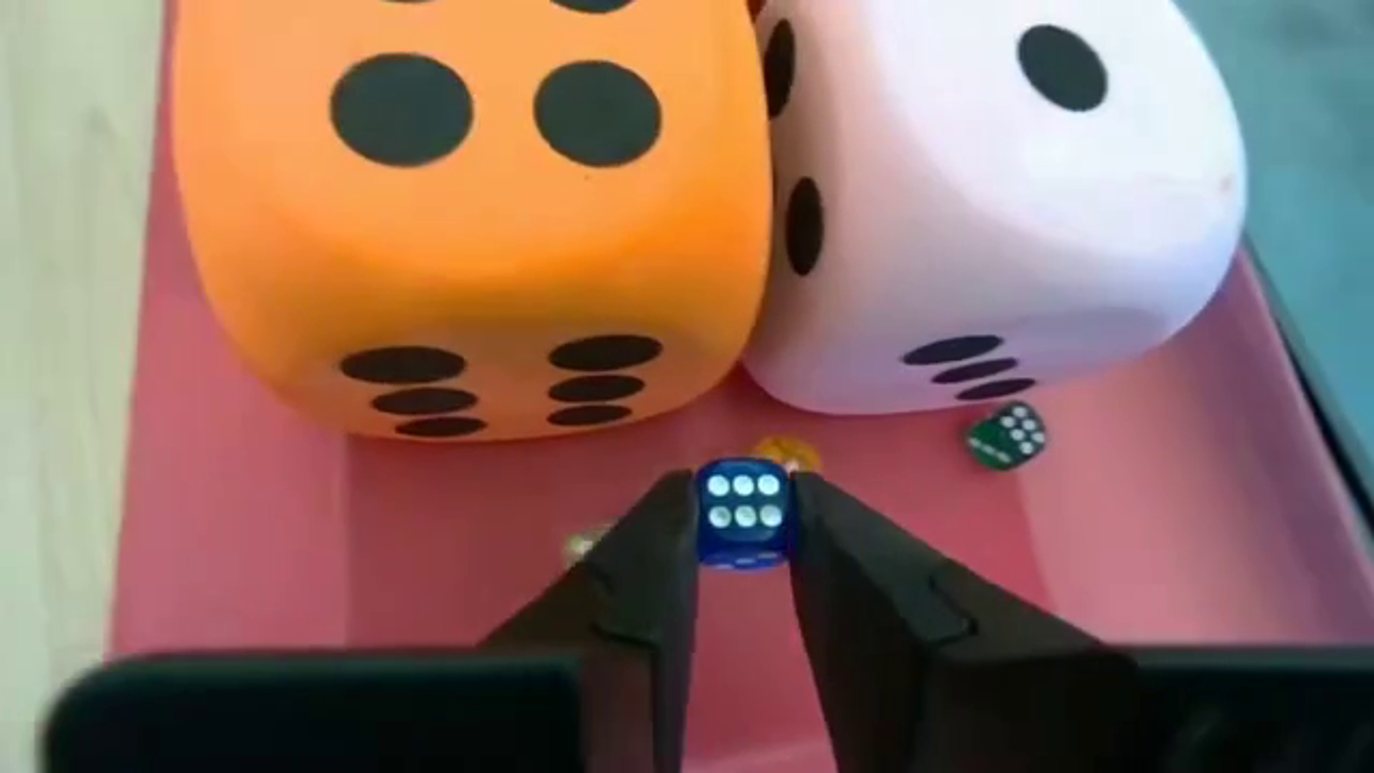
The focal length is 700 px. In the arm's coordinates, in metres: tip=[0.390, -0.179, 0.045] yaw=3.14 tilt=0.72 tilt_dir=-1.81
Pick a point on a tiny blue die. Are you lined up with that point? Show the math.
Tiny blue die: pixel (743, 499)
Going straight down, the gripper lands at: (752, 503)
Error right in the picture ≈ -0.005 m
Error up in the picture ≈ -0.002 m
Picture right, in the arm's axes = (cos(yaw), sin(yaw)) = (cos(3.14), sin(3.14)) = (-1.000, 0.002)
Picture up, in the arm's axes = (-sin(yaw), cos(yaw)) = (-0.002, -1.000)
Move = error right × picture right + error up × picture up = -0.005 × (-1.000, 0.002) + (-0.002) × (-0.002, -1.000) = (0.005, 0.002) m
Goal = tip + move = (0.390, -0.179) + (0.005, 0.002) = (0.395, -0.177) m
Distance to move = √(0.005² + 0.002²) = 0.005 m
Lined up (within 0.02 m)? 0.005 < 0.02, so yes
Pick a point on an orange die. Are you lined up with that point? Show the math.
Orange die: pixel (484, 205)
Going straight down, the gripper lands at: (752, 503)
Error right in the picture ≈ -0.042 m
Error up in the picture ≈ 0.032 m
Picture right, in the arm's axes = (cos(yaw), sin(yaw)) = (cos(3.14), sin(3.14)) = (-1.000, 0.002)
Picture up, in the arm's axes = (-sin(yaw), cos(yaw)) = (-0.002, -1.000)
Move = error right × picture right + error up × picture up = -0.042 × (-1.000, 0.002) + 0.032 × (-0.002, -1.000) = (0.042, -0.032) m
Goal = tip + move = (0.390, -0.179) + (0.042, -0.032) = (0.432, -0.211) m
Distance to move = √(0.042² + (-0.032)²) = 0.053 m
Lined up (within 0.02 m)? 0.053 ≥ 0.02, so no
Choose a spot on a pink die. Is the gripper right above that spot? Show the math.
Pink die: pixel (988, 194)
Going straight down, the gripper lands at: (752, 503)
Error right in the picture ≈ 0.033 m
Error up in the picture ≈ 0.045 m
Picture right, in the arm's axes = (cos(yaw), sin(yaw)) = (cos(3.14), sin(3.14)) = (-1.000, 0.002)
Picture up, in the arm's axes = (-sin(yaw), cos(yaw)) = (-0.002, -1.000)
Move = error right × picture right + error up × picture up = 0.033 × (-1.000, 0.002) + 0.045 × (-0.002, -1.000) = (-0.033, -0.045) m
Goal = tip + move = (0.390, -0.179) + (-0.033, -0.045) = (0.357, -0.224) m
Distance to move = √((-0.033)² + (-0.045)²) = 0.056 m
Lined up (within 0.02 m)? 0.056 ≥ 0.02, so no
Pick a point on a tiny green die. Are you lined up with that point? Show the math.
Tiny green die: pixel (1005, 436)
Going straight down, the gripper lands at: (752, 503)
Error right in the picture ≈ 0.081 m
Error up in the picture ≈ 0.026 m
Picture right, in the arm's axes = (cos(yaw), sin(yaw)) = (cos(3.14), sin(3.14)) = (-1.000, 0.002)
Picture up, in the arm's axes = (-sin(yaw), cos(yaw)) = (-0.002, -1.000)
Move = error right × picture right + error up × picture up = 0.081 × (-1.000, 0.002) + 0.026 × (-0.002, -1.000) = (-0.081, -0.026) m
Goal = tip + move = (0.390, -0.179) + (-0.081, -0.026) = (0.309, -0.205) m
Distance to move = √((-0.081)² + (-0.026)²) = 0.085 m
Lined up (within 0.02 m)? 0.085 ≥ 0.02, so no
